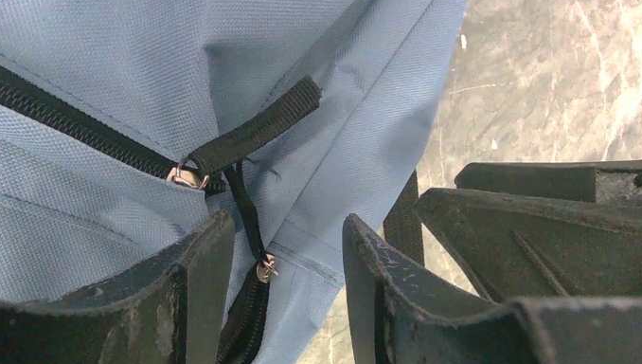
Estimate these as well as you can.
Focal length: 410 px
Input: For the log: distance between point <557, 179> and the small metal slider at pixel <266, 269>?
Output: 4.9 inches
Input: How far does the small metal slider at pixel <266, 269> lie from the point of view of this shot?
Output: 6.6 inches
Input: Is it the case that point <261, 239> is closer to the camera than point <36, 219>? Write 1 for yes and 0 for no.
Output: 0
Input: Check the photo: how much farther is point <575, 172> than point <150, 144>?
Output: 1.7 inches
